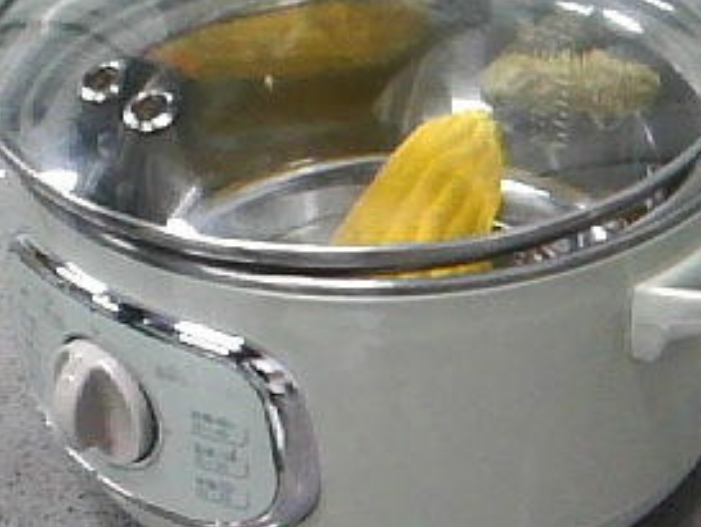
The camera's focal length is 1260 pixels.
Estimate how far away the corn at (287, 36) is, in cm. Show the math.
Physical span: about 2.5 cm
Edges: (283, 8), (293, 77)
Span in the image = sqrt((293 - 283)^2 + (77 - 8)^2) = 70 px
Depth = focal length * physical span / span in the image = 1260 * 2.5 / 70 = 45.0 cm
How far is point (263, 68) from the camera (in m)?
0.471
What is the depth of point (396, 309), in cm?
31.9
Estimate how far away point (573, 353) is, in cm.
34.0
